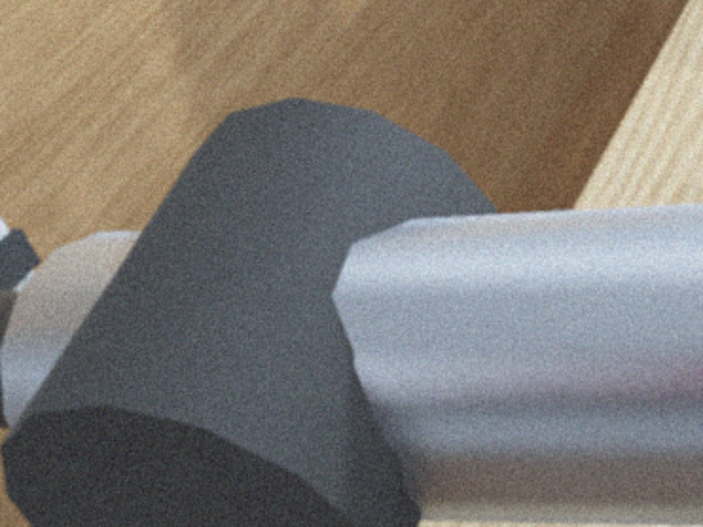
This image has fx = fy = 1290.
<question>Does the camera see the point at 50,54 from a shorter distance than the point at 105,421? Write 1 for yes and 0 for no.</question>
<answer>0</answer>
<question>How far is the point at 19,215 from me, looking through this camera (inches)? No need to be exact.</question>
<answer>The camera is 36 inches from the point at 19,215.</answer>
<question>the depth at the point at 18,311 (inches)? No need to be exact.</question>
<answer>Approximately 15 inches.</answer>
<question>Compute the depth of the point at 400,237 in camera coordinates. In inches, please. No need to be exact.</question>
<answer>It's about 14 inches away.</answer>
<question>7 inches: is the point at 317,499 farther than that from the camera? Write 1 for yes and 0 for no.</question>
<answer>1</answer>
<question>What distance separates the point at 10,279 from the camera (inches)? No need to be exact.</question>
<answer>20 inches from the camera.</answer>
